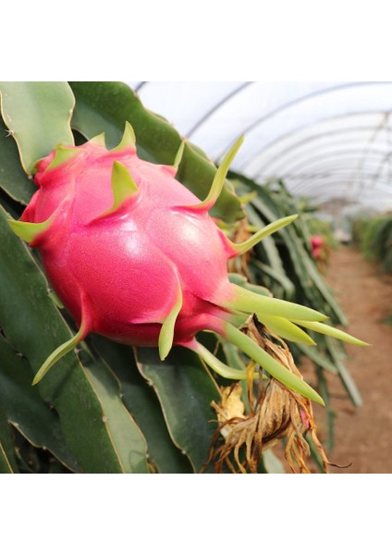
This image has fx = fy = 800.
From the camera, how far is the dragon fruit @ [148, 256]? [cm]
36.1
